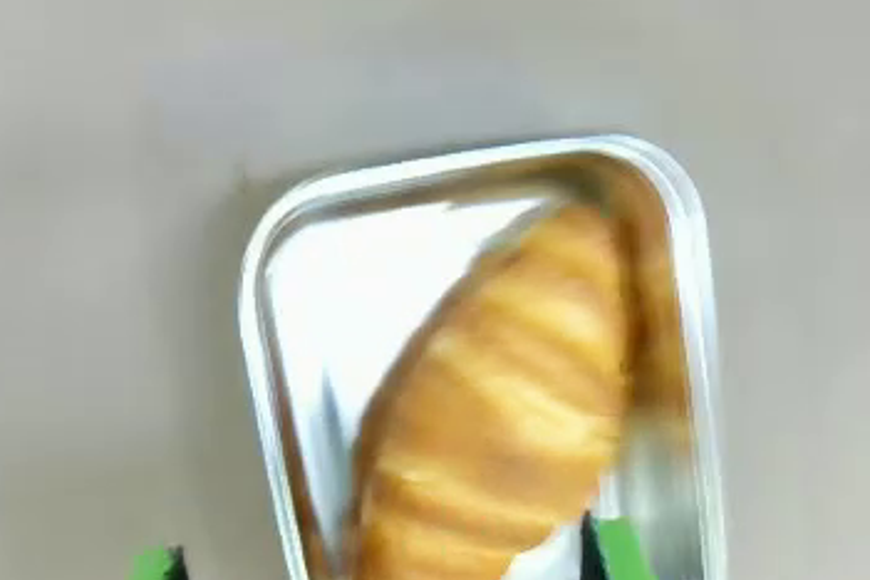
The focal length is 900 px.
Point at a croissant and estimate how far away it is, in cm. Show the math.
Location: (499, 410)
Endpoints: (400, 357), (591, 504)
Size in the image = √((591 - 400)² + (504 - 357)²) = 241 px
Real size ≈ 7.3 cm
Depth = focal length · real size / size in the image = 900 · 7.3 / 241 = 27.3 cm
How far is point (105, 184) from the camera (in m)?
0.263
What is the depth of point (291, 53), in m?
0.270
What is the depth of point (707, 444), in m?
0.256
